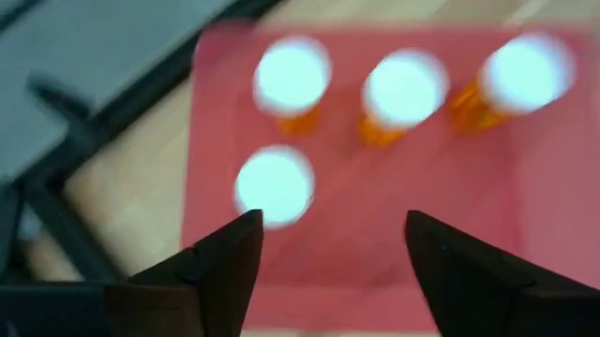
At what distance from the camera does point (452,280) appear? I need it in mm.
76
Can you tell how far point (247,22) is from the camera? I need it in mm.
258
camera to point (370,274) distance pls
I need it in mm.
227
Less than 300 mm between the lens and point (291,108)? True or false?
true
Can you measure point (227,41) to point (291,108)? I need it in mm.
77
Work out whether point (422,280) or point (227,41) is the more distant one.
point (227,41)
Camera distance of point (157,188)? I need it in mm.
245
